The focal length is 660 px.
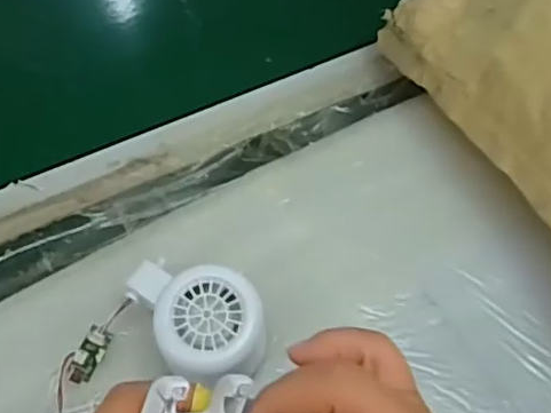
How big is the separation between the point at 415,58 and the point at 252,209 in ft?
0.51

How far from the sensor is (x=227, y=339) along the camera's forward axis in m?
0.35

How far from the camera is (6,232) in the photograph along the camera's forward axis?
427 millimetres

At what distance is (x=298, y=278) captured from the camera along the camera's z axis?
1.341ft

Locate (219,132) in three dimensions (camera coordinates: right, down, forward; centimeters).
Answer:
(-4.2, -5.5, 47.3)

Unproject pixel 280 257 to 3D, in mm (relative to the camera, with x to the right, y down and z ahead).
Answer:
(2, 30, 414)

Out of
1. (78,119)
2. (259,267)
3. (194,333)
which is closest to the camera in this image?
(194,333)

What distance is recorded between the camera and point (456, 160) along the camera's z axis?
457mm

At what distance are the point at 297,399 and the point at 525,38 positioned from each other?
0.25 meters

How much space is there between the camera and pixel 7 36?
50.6 cm

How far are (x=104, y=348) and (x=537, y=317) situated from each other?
9.89 inches

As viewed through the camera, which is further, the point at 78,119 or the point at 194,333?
the point at 78,119

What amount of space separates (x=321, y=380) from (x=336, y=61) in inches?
12.17

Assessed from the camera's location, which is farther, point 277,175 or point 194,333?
point 277,175

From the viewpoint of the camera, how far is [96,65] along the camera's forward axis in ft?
1.60

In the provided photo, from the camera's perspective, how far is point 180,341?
1.141 ft

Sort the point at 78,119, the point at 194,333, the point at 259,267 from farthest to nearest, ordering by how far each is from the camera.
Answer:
the point at 78,119 > the point at 259,267 > the point at 194,333

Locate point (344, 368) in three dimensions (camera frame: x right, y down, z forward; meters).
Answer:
(0.024, 0.059, 0.258)

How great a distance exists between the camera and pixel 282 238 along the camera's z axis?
42.0cm

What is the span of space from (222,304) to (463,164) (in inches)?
7.87

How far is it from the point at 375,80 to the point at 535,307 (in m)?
0.20

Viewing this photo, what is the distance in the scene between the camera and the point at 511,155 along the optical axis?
16.18 inches
